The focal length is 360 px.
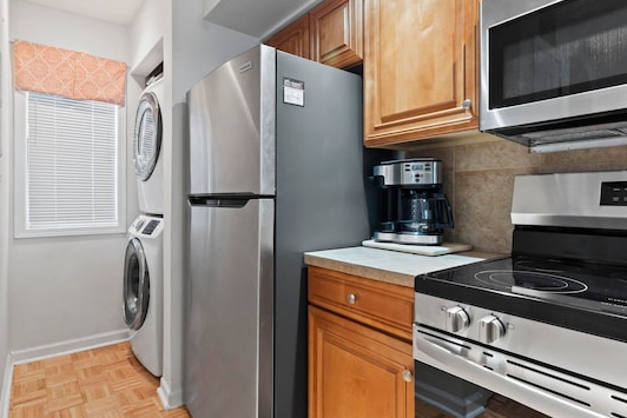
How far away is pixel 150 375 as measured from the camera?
2.48 meters

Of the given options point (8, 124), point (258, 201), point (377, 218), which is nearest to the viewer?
point (258, 201)

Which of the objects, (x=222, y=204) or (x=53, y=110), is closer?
(x=222, y=204)

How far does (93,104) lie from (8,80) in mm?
639

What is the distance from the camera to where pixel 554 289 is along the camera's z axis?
3.09 feet

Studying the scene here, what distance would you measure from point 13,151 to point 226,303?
233 cm

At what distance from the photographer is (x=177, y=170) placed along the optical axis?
215 cm

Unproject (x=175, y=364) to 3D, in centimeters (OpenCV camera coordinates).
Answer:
(-82, 91, 212)

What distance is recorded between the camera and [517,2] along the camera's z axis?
1.11m

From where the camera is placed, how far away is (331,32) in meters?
1.81

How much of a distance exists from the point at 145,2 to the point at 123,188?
1.51 metres

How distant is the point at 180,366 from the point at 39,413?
2.67ft

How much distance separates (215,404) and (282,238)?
0.90 m

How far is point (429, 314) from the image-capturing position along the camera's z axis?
1047 millimetres

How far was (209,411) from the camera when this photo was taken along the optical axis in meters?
1.77

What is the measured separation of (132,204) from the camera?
3150 millimetres

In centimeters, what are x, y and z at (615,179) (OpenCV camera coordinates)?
(95, -9, 119)

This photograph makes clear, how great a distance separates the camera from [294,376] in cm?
150

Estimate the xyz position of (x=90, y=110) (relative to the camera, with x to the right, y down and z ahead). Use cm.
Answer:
(-189, -84, 295)

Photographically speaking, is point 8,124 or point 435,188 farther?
point 8,124

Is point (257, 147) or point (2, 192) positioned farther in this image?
point (2, 192)

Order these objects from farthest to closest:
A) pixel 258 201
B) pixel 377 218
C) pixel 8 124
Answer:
pixel 8 124 → pixel 377 218 → pixel 258 201

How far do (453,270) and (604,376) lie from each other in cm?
45
